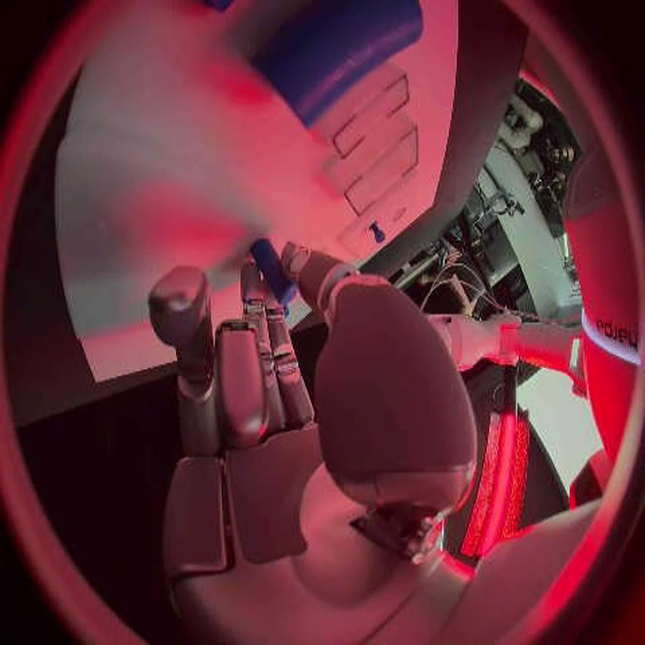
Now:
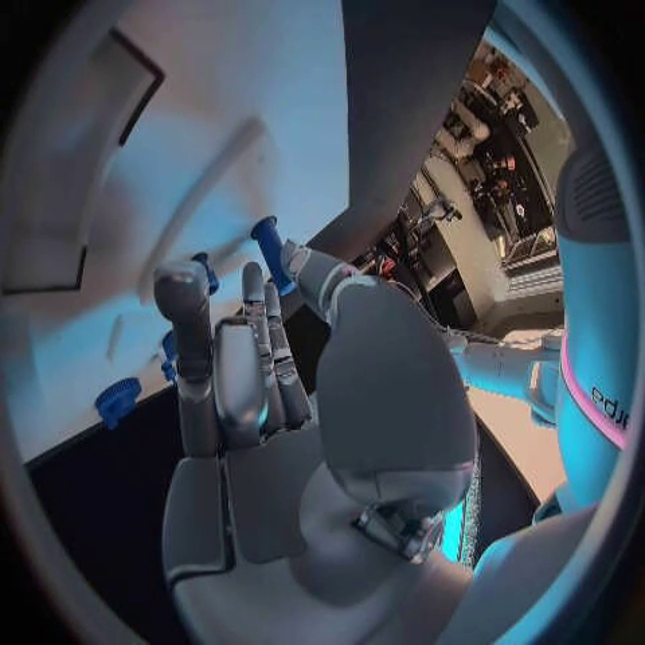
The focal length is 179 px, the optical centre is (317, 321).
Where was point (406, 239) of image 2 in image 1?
[469, 232]
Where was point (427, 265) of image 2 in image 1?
[490, 260]
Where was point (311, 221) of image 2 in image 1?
[413, 211]
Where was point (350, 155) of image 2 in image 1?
[439, 174]
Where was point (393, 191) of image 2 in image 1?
[459, 191]
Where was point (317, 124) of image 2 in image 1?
[430, 163]
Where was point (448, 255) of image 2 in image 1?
[511, 253]
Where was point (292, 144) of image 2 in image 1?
[419, 172]
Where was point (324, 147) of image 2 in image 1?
[430, 172]
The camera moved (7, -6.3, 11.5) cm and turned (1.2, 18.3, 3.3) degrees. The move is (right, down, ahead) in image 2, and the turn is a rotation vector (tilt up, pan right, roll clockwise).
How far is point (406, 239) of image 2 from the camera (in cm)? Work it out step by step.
In image 1: (469, 232)
Lens distortion: too large to triangulate
Depth by eye ≈ 48.8 cm
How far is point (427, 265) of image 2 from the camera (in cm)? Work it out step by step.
In image 1: (490, 260)
Lens distortion: too large to triangulate
Depth by eye ≈ 119.0 cm
